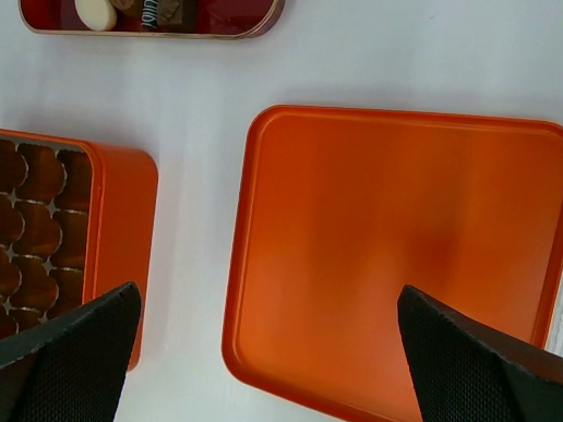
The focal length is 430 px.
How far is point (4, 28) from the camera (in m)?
0.38
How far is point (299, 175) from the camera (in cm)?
27.2
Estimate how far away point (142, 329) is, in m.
0.34
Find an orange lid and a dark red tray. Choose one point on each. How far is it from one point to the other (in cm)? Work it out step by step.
Orange lid: at (364, 203), depth: about 25.6 cm
Dark red tray: at (234, 10), depth: about 28.0 cm
Offset in the image plane: about 15.3 cm
Depth offset = 28.0 - 25.6 = 2.4 cm
Distance = sqrt(offset in the image plane^2 + depth offset^2) = sqrt(15.3^2 + 2.4^2) = 15.5 cm
